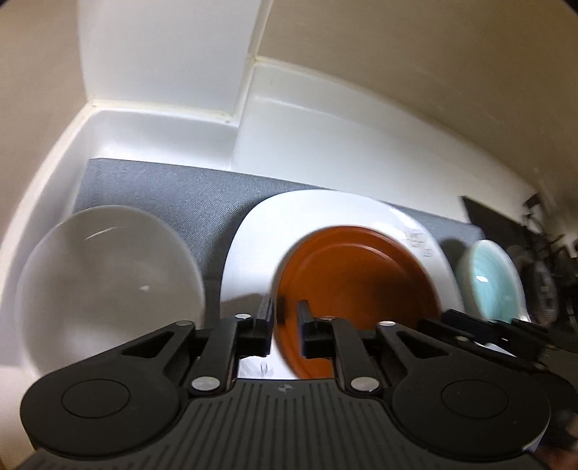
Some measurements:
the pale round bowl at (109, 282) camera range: 15.0 centimeters.
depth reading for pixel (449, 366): 5.9 centimeters.
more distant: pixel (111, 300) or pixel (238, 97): Pixel (238, 97).
